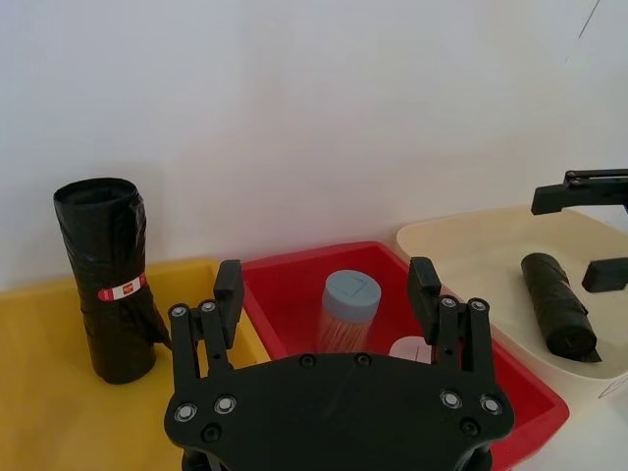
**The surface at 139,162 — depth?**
30.0 centimetres

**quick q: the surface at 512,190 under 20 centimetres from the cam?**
nope

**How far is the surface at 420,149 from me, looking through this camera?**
44.0 centimetres

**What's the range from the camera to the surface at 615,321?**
54.1 centimetres

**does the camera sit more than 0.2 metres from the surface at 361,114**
yep

